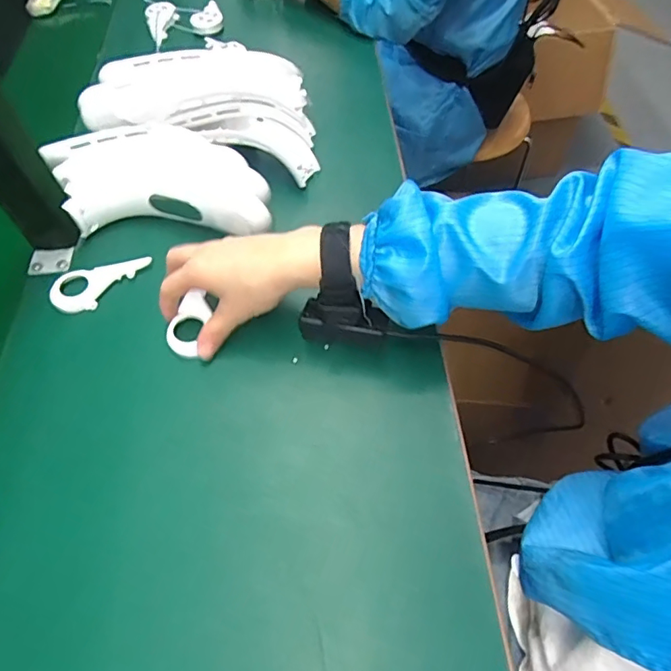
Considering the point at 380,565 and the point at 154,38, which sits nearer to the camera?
the point at 380,565

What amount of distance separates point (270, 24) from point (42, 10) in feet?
1.214

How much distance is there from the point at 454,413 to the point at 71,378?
32.6 cm

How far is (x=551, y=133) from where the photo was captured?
1571mm

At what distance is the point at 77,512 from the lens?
14.78 inches

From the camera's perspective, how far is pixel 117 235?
20.70 inches

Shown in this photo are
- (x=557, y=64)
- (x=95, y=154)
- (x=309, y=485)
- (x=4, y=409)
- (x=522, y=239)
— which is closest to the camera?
(x=522, y=239)

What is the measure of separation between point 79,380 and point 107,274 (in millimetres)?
110

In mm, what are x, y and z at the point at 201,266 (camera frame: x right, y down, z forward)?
(-106, -54, 397)

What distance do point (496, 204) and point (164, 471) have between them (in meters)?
0.318

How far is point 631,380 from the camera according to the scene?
0.671m

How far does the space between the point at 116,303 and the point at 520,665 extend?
18.69 inches

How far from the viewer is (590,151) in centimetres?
168.9

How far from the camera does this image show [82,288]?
48.1cm

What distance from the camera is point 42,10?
0.806 metres

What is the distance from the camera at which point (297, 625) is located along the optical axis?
330 millimetres

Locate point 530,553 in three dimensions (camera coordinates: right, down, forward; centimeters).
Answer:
(13.6, 15.2, 35.1)

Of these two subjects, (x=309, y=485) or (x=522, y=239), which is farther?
(x=309, y=485)

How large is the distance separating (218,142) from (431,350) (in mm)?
310

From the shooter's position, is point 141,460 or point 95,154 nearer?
point 141,460

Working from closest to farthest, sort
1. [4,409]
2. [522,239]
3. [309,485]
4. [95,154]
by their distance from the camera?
1. [522,239]
2. [309,485]
3. [4,409]
4. [95,154]

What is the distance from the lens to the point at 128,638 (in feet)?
1.095

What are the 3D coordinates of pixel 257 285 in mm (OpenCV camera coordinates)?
(-60, -38, 386)
